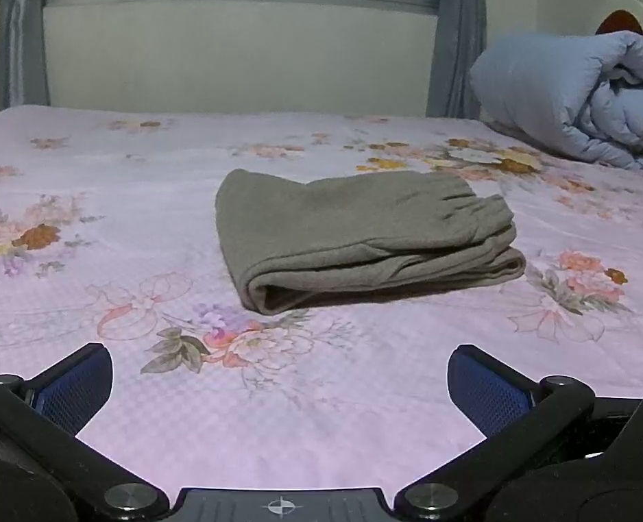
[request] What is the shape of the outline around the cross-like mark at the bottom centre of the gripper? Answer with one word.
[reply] Circle
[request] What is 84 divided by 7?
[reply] 84 divided by 7 is 12.
[request] in the picture how much farther away pixel (620, 118) is than pixel (348, 476)
Use centimeters. Just the number.
[reply] 81.1
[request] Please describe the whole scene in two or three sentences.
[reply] A folded grey-green cloth lies on a bed covered with a pale pink sheet printed with flowers. A bundled light-blue quilt sits at the back right, and grey curtains hang on either side of a pale panel behind the bed. The two black jaws of a gripper reach in from the bottom of the view.
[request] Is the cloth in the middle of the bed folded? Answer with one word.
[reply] Yes
